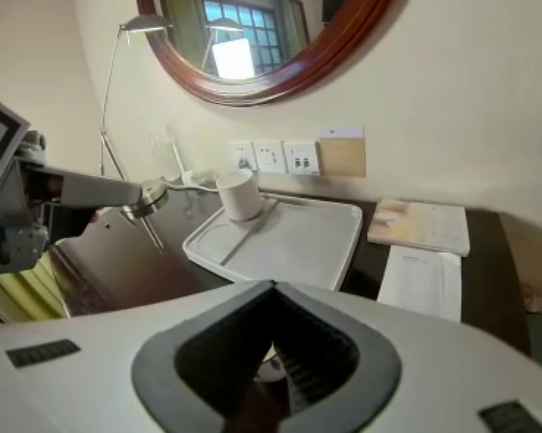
[INFO] sensor-to-point at (378,281) distance: 12.8 in.
[INFO] line length the point at (310,90) to the point at (369,244): 13.0 in.
[INFO] camera range gap the point at (310,90) over the point at (312,46): 3.0 in.
[INFO] farther one between the point at (122,289) and the point at (129,87): The point at (129,87).
[INFO] the point at (369,244) camera depth: 15.1 in.
[INFO] the point at (257,18) distance from viewpoint: 13.7 in.
